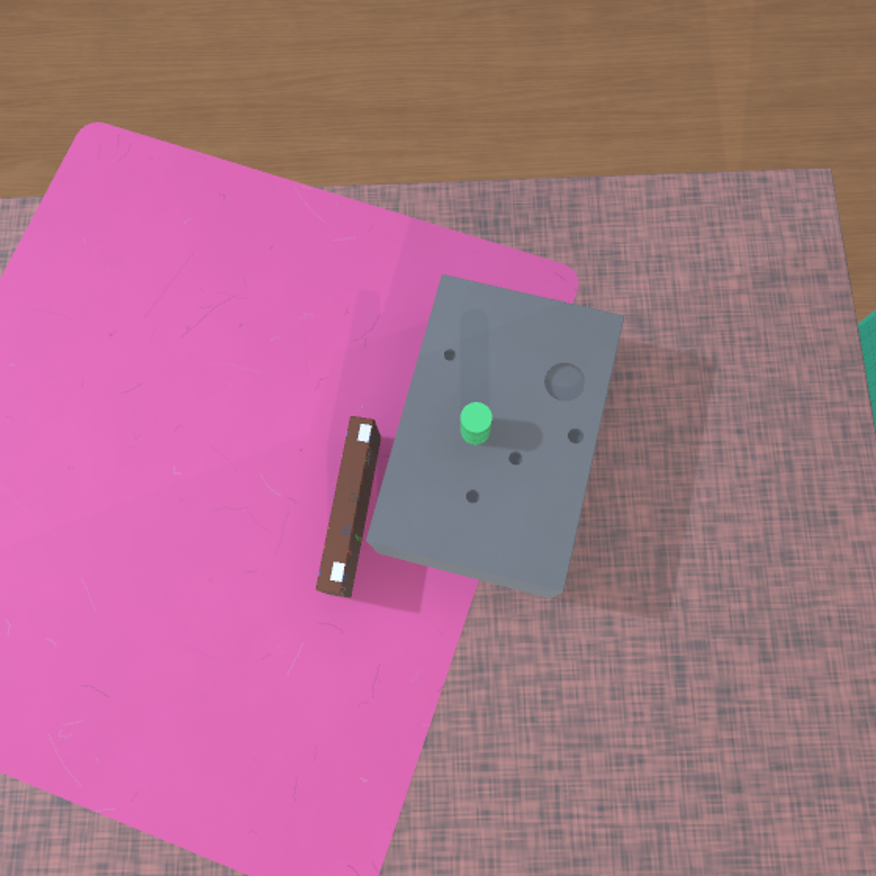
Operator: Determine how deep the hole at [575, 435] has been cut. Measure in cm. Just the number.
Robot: 0.6
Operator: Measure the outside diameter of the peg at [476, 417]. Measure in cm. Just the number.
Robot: 1.7
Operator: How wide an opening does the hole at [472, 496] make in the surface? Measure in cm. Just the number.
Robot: 0.8
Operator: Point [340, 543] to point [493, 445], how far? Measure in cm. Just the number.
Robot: 10.4
